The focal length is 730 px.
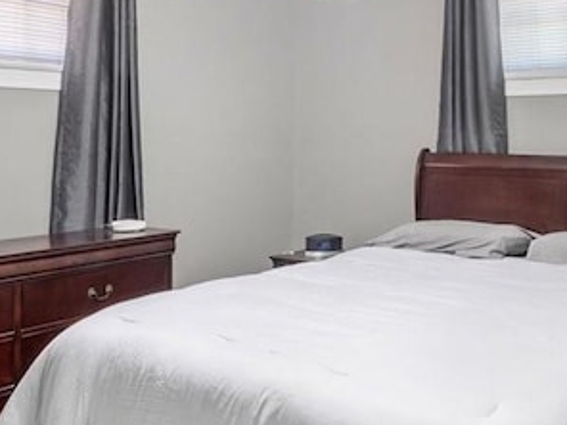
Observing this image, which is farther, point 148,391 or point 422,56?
point 422,56

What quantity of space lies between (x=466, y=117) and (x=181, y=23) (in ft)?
5.82

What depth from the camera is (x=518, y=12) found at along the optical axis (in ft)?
13.0

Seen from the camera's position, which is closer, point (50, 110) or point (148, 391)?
point (148, 391)

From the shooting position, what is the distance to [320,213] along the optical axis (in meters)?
4.98

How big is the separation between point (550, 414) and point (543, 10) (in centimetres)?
293

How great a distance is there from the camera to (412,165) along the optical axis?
446 cm

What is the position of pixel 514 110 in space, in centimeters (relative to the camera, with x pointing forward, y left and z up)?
(396, -130, 57)

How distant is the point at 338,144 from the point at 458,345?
2.96 metres

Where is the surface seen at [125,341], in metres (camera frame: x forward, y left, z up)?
(2.24, 0.45, -0.37)

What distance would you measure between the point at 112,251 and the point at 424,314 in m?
1.67

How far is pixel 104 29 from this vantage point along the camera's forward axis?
3.89 metres

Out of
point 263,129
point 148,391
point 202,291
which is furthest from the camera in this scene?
point 263,129

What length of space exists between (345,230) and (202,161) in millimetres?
1035

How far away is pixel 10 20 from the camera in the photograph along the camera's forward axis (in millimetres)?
3692

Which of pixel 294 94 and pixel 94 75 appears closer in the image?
pixel 94 75

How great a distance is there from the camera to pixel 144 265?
3656 mm

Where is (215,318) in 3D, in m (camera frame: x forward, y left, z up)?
(2.36, 0.20, -0.33)

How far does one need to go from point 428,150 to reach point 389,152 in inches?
15.2

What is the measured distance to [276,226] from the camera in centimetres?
507

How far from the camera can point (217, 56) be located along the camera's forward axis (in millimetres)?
4614

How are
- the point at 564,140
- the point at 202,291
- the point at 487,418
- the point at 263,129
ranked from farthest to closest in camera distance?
the point at 263,129, the point at 564,140, the point at 202,291, the point at 487,418

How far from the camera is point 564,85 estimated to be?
3762 mm
